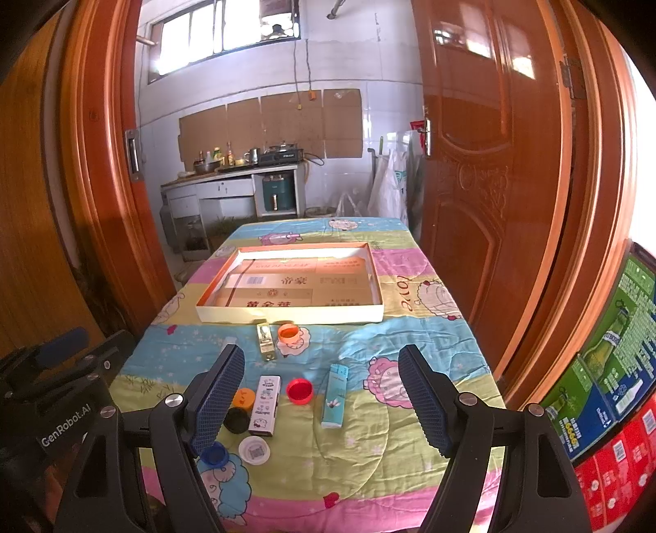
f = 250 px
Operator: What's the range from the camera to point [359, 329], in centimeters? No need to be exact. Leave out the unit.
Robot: 35
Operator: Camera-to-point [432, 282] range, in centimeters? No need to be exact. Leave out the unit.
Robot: 46
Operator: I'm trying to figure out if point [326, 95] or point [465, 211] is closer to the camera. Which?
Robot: point [465, 211]
